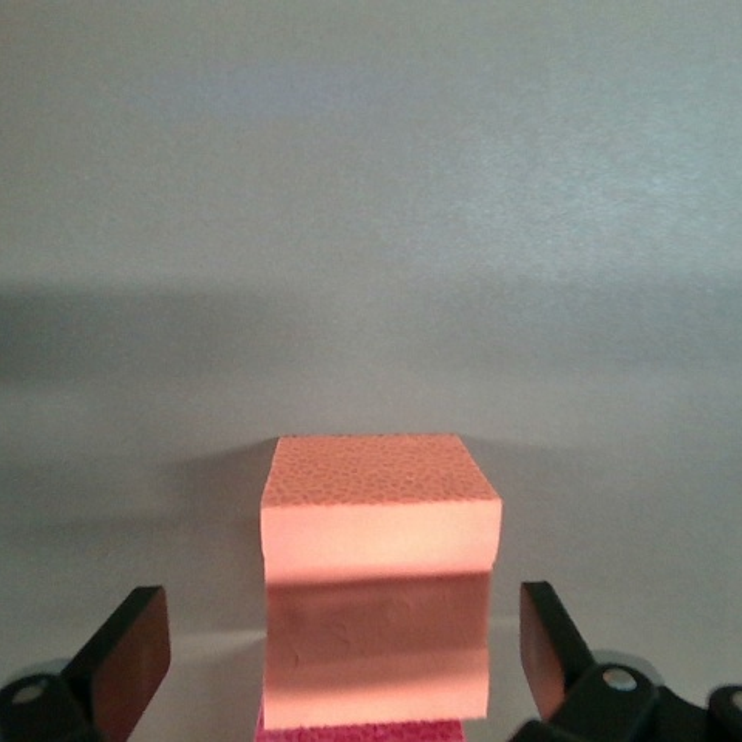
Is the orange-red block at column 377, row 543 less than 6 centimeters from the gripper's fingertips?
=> Yes.
